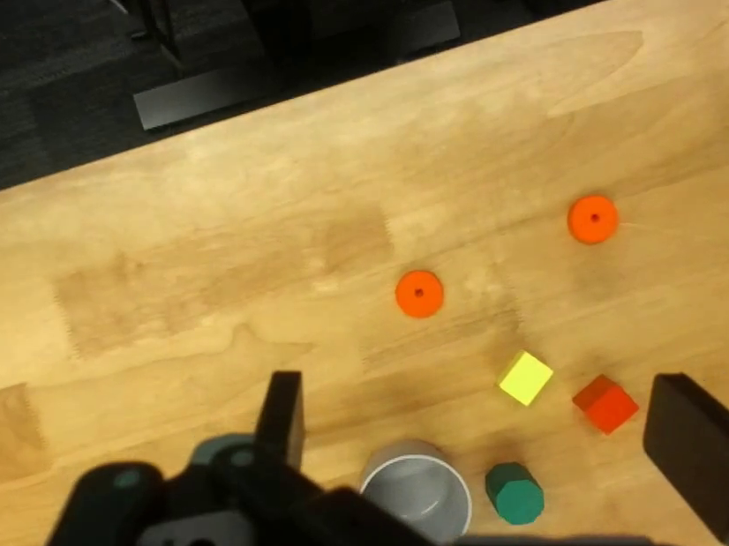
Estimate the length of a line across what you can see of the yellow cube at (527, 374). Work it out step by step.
Actual size ≈ 3.4 cm
Edge pixels: (512, 396), (538, 360)
Size in pixels = √((538 − 512)² + (396 − 360)²) = 44 px
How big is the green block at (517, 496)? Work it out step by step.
Actual size ≈ 4.9 cm
Edge pixels: (500, 464), (530, 522)
Size in pixels = √((530 − 500)² + (522 − 464)²) = 65 px
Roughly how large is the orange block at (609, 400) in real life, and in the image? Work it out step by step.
Actual size ≈ 3.4 cm
Edge pixels: (589, 418), (622, 389)
Size in pixels = √((622 − 589)² + (418 − 389)²) = 44 px
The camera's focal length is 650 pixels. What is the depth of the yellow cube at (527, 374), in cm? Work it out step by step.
Depth = focal length × actual size / size in pixels = 650 × 3.4 / 44 = 50.2 cm
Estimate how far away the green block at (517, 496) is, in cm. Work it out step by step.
Depth = focal length × actual size / size in pixels = 650 × 4.9 / 65 = 49.0 cm
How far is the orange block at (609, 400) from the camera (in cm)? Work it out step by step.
Depth = focal length × actual size / size in pixels = 650 × 3.4 / 44 = 50.2 cm
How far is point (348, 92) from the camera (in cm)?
49.4
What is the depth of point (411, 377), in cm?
52.7
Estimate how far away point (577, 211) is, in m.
0.502
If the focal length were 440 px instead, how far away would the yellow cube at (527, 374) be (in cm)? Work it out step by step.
Depth = focal length × actual size / size in pixels = 440 × 3.4 / 44 = 34.0 cm
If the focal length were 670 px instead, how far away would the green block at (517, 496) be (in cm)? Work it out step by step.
Depth = focal length × actual size / size in pixels = 670 × 4.9 / 65 = 50.5 cm
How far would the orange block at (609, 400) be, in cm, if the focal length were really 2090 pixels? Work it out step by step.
Depth = focal length × actual size / size in pixels = 2090 × 3.4 / 44 = 161.5 cm
